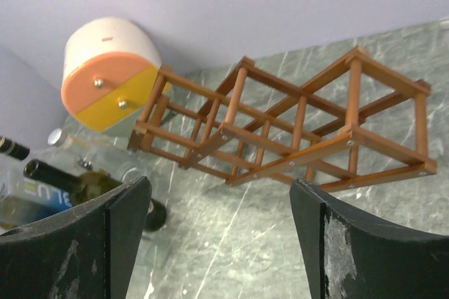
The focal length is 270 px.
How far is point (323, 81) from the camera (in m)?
0.39
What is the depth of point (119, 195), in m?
0.11
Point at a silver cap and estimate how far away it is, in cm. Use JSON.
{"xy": [57, 136], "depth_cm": 49.2}
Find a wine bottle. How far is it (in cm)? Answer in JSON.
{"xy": [86, 186], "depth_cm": 44.3}
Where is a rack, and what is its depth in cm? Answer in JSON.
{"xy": [353, 137], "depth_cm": 28.6}
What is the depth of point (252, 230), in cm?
51.7
